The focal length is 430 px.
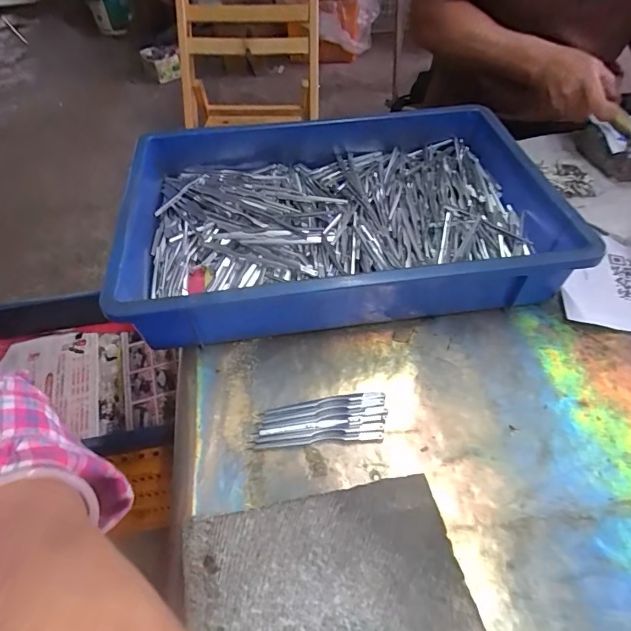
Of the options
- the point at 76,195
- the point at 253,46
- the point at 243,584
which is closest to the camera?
the point at 243,584

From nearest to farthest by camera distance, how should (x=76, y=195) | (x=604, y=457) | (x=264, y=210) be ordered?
(x=604, y=457) → (x=264, y=210) → (x=76, y=195)

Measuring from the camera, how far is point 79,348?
29.37 inches

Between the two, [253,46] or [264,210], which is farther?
[253,46]

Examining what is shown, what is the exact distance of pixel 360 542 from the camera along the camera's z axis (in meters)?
0.251

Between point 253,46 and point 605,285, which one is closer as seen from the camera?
point 605,285

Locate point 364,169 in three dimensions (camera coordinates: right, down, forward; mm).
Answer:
(61, -184, 544)

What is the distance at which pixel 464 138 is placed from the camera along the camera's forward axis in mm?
555

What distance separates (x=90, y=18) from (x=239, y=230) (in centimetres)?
226.7

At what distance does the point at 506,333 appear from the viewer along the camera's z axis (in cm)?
41.2

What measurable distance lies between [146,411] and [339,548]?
506mm

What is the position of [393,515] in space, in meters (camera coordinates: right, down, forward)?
(0.047, 0.120, 0.260)

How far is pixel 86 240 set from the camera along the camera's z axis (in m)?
1.264

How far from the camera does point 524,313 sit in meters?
0.429

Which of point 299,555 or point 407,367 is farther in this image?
point 407,367

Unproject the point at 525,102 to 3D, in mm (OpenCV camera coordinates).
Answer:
(326, -331, 672)

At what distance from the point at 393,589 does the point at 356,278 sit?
0.725ft

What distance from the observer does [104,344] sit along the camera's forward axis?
750 mm

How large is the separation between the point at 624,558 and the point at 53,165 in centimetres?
186.3

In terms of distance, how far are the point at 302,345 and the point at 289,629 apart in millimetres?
231

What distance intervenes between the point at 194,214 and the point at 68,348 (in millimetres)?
425

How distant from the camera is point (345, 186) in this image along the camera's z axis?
1.683 feet

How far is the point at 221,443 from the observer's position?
0.353 meters
